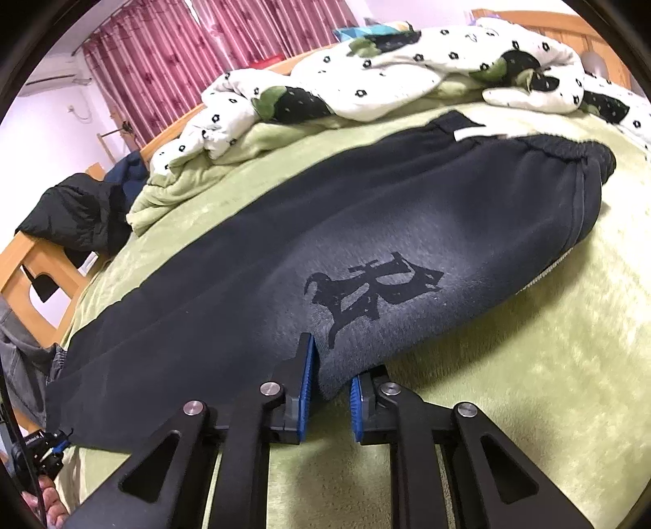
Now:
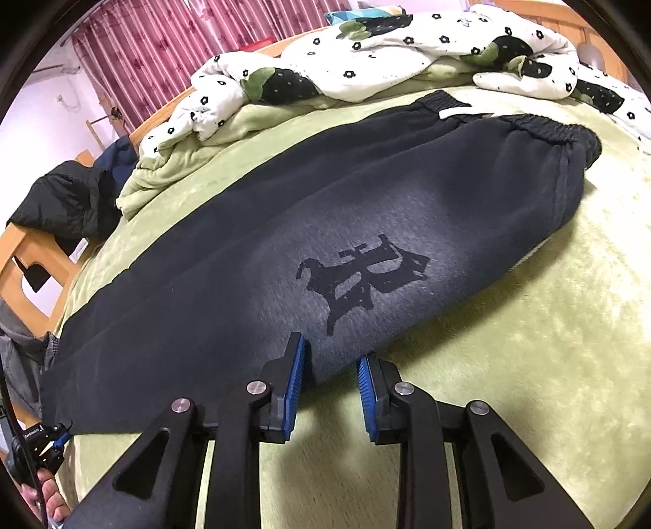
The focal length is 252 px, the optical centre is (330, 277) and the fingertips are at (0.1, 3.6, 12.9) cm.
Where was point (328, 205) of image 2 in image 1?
[341, 226]
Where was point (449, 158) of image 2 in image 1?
[464, 179]
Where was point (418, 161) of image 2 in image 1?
[433, 183]
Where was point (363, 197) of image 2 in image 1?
[376, 218]
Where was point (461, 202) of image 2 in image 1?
[477, 220]
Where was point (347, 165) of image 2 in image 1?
[361, 187]
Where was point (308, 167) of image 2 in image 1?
[322, 189]
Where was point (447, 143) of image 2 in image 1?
[463, 165]
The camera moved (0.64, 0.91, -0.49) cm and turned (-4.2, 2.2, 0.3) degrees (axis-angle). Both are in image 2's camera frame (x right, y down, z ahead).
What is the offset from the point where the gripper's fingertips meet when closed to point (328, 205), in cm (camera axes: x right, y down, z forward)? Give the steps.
Match in image 1: (341, 226)
Lens distortion: too large to triangulate
Depth ≈ 17.8 cm
Right of the camera = (x - centre x) × depth / focal length = (328 - 330) × 17.8 / 252 = -0.1 cm
Down from the camera = (y - centre y) × depth / focal length = (205 - 277) × 17.8 / 252 = -5.1 cm
Offset = (right, down, depth) - fingertips = (-0.1, -5.1, 17.8) - (0.1, 3.6, 12.9) = (-0.2, -8.7, 4.9) cm
Would closing now pinch that exact spot? no
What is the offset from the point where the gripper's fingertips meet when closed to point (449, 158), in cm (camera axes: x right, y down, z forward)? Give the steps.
Match in image 1: (464, 179)
Lens distortion: too large to triangulate
Depth ≈ 16.3 cm
Right of the camera ≈ 9.2 cm
Down from the camera ≈ -9.2 cm
Offset = (right, down, depth) - fingertips = (9.2, -9.2, 16.3) - (0.1, 3.6, 12.9) = (9.1, -12.8, 3.4) cm
Would closing now pinch that exact spot? no
